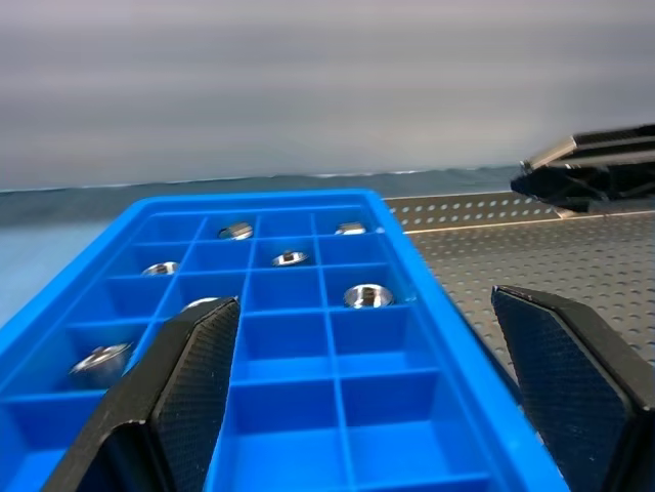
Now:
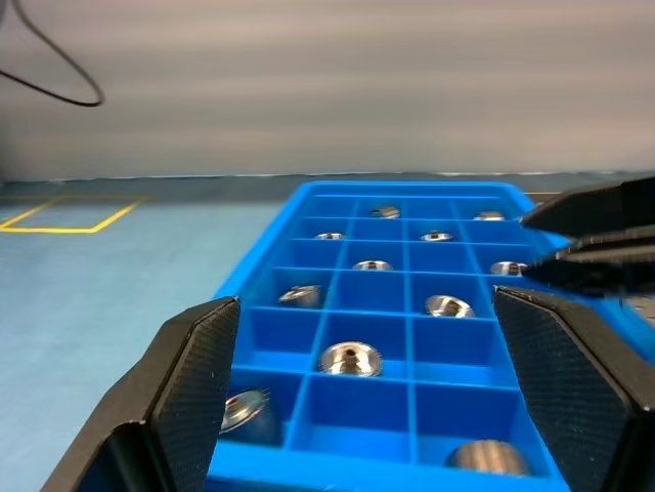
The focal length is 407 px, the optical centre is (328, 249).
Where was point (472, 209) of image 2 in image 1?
[332, 221]
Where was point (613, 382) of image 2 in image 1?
on the gripper
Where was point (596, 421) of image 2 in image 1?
on the gripper
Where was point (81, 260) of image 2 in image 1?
out of view
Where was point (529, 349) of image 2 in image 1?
on the gripper
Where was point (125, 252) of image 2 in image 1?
out of view
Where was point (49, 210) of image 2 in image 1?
out of view
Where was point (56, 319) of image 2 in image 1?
out of view
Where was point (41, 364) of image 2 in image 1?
out of view
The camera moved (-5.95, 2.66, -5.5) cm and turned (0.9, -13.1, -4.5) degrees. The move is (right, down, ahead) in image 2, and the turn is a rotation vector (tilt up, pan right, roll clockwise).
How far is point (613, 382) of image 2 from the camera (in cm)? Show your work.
In image 1: it moves with the camera, so can't triangulate
Depth by eye ≈ 6.3 cm
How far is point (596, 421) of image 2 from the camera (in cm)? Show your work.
In image 1: it moves with the camera, so can't triangulate
Depth by eye ≈ 6.6 cm
